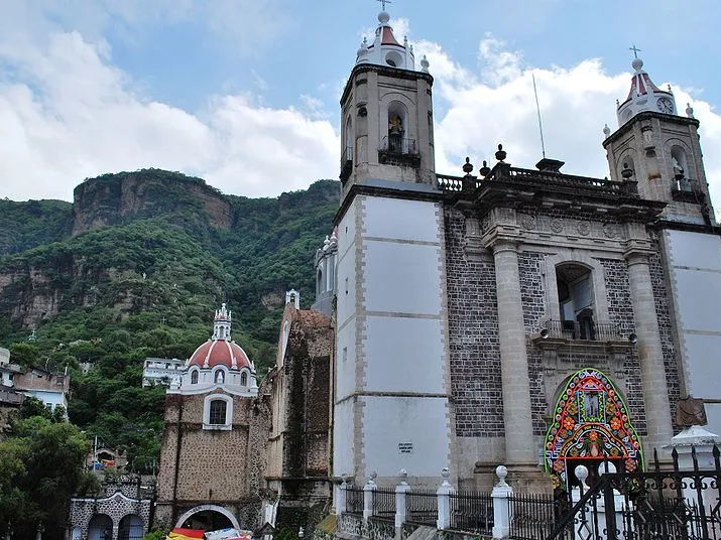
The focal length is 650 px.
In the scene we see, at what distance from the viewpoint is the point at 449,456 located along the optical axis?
15284 millimetres

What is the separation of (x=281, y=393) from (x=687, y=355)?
14.2 meters

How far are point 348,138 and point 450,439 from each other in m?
9.22

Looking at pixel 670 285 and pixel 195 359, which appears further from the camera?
pixel 195 359

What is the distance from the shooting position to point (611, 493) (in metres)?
5.74

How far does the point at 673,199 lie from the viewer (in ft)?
64.7

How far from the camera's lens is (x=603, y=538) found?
23.4 ft

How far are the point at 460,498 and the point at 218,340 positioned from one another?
26.8 m

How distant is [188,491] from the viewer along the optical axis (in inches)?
1198

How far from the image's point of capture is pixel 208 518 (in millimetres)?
31922

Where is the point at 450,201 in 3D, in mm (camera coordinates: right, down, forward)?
(2437, -1849, 17678)

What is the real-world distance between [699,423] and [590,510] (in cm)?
1117

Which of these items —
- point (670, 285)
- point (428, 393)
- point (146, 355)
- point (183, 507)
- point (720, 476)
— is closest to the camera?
point (720, 476)

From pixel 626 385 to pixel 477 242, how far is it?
5.34 metres

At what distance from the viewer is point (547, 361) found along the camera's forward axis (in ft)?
54.0

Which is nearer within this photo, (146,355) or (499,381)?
(499,381)

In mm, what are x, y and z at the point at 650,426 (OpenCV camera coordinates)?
(7364, 3976, 16548)

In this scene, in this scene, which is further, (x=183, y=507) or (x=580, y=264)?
(x=183, y=507)

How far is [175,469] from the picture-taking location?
30.5 metres

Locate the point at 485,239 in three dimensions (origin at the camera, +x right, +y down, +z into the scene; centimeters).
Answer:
(333, -82, 1734)

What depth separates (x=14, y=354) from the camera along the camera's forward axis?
2318 inches

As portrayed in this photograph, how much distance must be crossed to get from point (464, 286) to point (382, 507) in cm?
609

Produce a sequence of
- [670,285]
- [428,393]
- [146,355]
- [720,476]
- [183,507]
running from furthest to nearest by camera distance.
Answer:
[146,355], [183,507], [670,285], [428,393], [720,476]
